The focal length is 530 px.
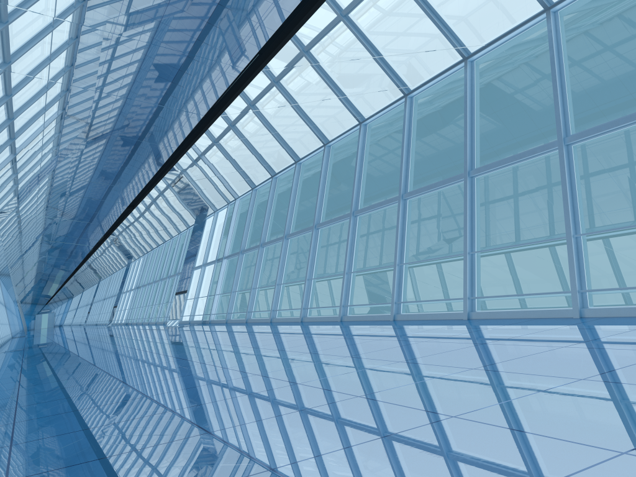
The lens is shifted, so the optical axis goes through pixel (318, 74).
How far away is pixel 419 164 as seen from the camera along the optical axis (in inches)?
1804

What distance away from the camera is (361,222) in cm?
3901

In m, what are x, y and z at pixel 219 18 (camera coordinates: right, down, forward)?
(-1.13, -0.65, 6.05)

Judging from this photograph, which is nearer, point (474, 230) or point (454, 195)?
point (474, 230)

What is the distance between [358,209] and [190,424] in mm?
9291

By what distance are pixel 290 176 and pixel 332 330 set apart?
3111 centimetres

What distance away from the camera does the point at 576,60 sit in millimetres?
56205

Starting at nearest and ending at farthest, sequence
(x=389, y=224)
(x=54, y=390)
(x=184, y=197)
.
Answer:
(x=54, y=390) → (x=184, y=197) → (x=389, y=224)

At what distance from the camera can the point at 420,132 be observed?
4784 cm

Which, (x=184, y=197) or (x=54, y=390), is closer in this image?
(x=54, y=390)

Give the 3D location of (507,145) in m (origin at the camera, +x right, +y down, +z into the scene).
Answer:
(18.40, 6.85, 51.17)

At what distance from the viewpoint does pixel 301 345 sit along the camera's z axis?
7299mm

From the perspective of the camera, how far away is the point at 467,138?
939cm

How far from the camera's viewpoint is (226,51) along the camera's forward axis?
6.76 meters

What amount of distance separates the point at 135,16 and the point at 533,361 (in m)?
5.18

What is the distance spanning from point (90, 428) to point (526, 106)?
55.0 meters

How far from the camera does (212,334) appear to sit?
484 inches

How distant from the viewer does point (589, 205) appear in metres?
50.8

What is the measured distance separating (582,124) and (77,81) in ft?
183

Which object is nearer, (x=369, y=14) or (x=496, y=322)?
(x=369, y=14)

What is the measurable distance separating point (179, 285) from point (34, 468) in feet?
65.7

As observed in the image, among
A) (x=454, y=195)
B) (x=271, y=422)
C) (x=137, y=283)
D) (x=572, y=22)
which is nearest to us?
(x=271, y=422)

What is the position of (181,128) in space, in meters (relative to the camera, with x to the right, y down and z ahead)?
(-2.43, 0.97, 9.38)
